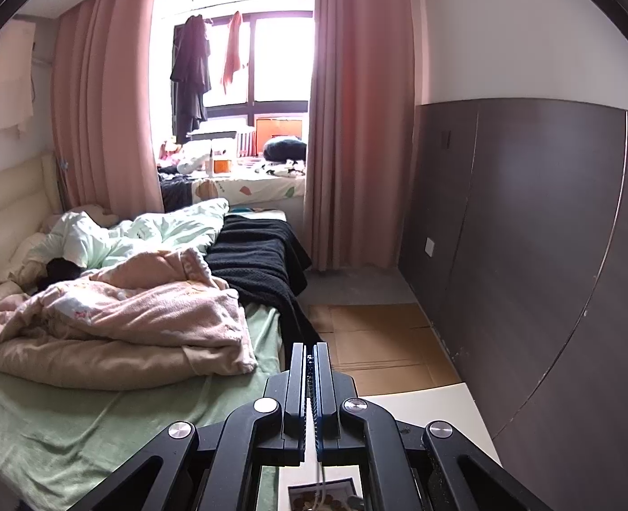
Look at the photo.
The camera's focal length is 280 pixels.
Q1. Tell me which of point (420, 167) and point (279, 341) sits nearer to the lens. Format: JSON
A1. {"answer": "point (279, 341)"}

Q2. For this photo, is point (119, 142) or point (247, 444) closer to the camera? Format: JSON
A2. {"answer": "point (247, 444)"}

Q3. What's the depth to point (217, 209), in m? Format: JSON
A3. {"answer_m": 1.44}

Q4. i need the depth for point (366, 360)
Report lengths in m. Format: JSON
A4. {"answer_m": 1.20}

